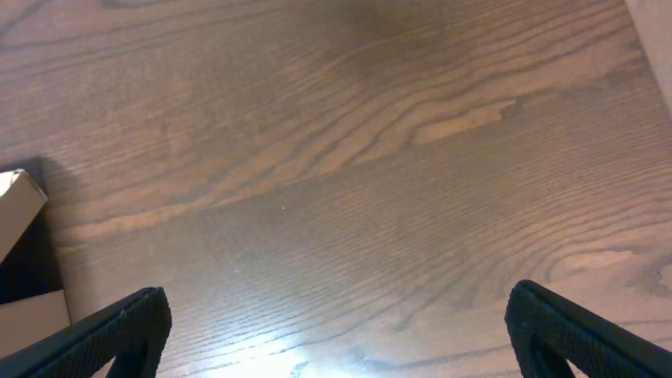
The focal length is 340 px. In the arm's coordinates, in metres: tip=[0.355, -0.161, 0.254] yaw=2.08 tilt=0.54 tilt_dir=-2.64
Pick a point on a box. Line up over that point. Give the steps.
Box: pixel (19, 200)
Going straight down, the gripper lands at: (332, 248)
Offset right in the picture ~ -0.305 m
Offset up in the picture ~ 0.045 m
Picture right, in the arm's axes = (cos(yaw), sin(yaw)) = (cos(2.08), sin(2.08)) = (-0.487, 0.873)
Picture up, in the arm's axes = (-sin(yaw), cos(yaw)) = (-0.873, -0.487)
Move = offset right * picture right + offset up * picture up = -0.305 * (-0.487, 0.873) + 0.045 * (-0.873, -0.487) = (0.109, -0.288) m
New position = tip + move = (0.355, -0.161) + (0.109, -0.288) = (0.464, -0.449) m
Length of the move = sqrt(0.109**2 + (-0.288)**2) = 0.308 m
Lined up to begin with (within 0.02 m)? 0.308 >= 0.02, so no
